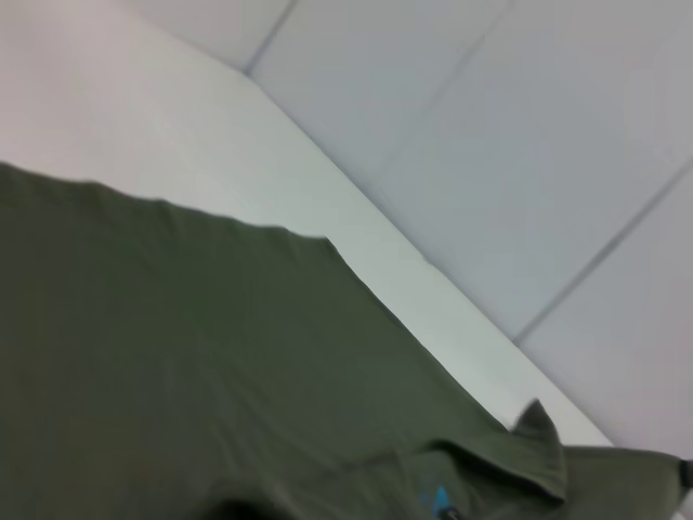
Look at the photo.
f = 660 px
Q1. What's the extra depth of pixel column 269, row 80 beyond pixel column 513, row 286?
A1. 301 mm.

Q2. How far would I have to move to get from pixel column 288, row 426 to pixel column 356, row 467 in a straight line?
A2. 51 mm.

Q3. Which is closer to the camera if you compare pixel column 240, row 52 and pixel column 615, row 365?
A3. Pixel column 615, row 365.

